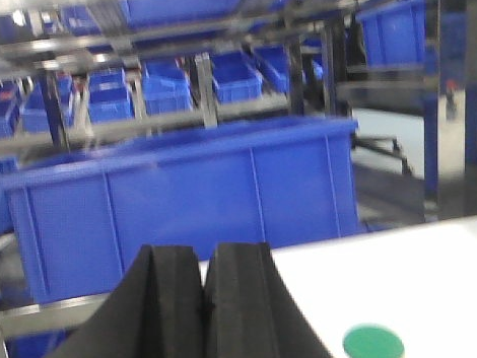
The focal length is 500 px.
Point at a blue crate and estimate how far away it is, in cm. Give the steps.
Position in the image: (186, 205)
Endpoints: (18, 238), (351, 165)
Apparent size = √((351 − 18)² + (238 − 165)²) = 341 px
Physical size ≈ 43.8 cm
Distance = focal length × physical size / apparent size = 500 × 43.8 / 341 = 64.2 cm
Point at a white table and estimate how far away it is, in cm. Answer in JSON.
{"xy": [459, 285], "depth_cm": 48.1}
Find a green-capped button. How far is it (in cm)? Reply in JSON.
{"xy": [375, 348], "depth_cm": 29.5}
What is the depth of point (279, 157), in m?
0.65
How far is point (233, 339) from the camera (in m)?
0.08
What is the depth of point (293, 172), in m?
0.65
